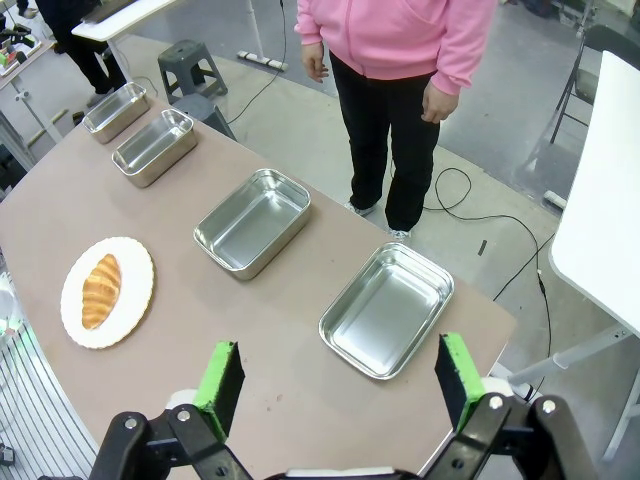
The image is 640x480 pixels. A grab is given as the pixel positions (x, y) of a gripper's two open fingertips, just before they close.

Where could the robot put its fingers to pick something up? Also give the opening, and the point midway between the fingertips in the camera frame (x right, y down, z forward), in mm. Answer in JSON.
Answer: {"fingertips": [[347, 274], [372, 290]], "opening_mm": 46, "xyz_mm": [59, 53, 540]}

